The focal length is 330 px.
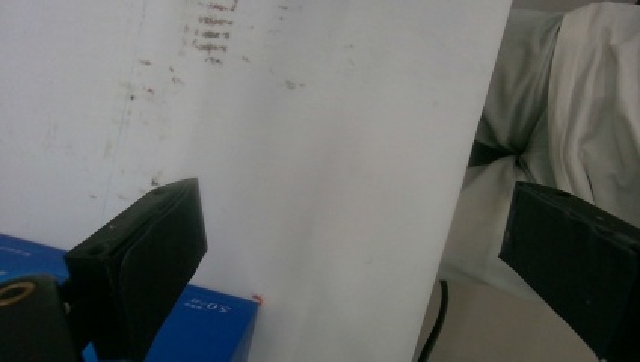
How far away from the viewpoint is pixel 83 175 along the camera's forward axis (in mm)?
283

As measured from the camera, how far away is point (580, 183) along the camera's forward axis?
0.356 meters

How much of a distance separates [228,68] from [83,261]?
24.8cm

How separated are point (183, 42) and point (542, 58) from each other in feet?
1.346

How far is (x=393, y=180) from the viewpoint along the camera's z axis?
0.915 feet

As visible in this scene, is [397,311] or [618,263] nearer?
[618,263]

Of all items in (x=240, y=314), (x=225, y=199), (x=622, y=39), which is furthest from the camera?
(x=622, y=39)

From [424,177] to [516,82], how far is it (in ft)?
0.820

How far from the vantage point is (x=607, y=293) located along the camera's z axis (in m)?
0.063

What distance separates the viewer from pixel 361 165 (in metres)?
0.279

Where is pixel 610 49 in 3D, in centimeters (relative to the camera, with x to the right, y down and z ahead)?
(31.4, -14.3, 35.2)

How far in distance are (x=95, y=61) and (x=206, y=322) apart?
23.6cm

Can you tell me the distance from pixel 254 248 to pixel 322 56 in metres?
0.173

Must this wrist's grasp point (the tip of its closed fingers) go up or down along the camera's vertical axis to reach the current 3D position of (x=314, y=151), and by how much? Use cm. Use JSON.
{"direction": "up", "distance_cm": 3.3}

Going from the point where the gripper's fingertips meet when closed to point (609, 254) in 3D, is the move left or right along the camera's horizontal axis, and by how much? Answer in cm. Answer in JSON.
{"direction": "right", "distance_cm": 4.6}

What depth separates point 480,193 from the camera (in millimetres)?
416

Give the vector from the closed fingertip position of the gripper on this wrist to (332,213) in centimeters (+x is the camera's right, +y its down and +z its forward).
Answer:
(0.1, 2.0, 16.8)

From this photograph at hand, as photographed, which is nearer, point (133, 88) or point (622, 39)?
point (133, 88)

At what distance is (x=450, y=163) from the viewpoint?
10.91 inches

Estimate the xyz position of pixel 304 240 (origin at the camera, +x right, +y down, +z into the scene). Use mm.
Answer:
(-14, 51, 283)

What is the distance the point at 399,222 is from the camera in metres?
0.281

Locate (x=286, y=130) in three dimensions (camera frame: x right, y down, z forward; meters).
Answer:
(-0.029, -0.043, 0.278)

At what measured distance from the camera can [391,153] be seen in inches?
10.93

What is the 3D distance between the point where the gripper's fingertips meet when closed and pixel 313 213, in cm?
17.0

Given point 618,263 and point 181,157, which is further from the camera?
point 181,157

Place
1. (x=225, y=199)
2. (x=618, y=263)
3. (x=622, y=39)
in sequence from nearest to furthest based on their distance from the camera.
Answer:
(x=618, y=263), (x=225, y=199), (x=622, y=39)

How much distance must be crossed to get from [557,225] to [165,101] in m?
0.288
